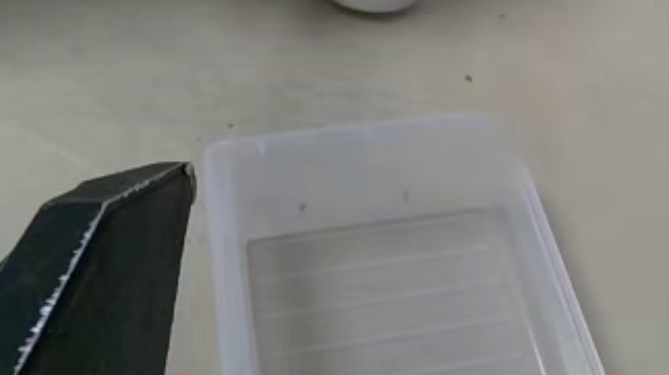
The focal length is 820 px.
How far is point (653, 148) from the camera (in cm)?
31.1
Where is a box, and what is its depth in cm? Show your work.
Position in the image: (402, 301)
Endpoints: (219, 325), (567, 275)
Size in pixels = √((567 − 219)² + (325 − 275)²) = 352 px
Actual size ≈ 11.1 cm
Depth = focal length × actual size / size in pixels = 820 × 11.1 / 352 = 25.9 cm
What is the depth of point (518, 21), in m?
0.35
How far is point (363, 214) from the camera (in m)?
0.28
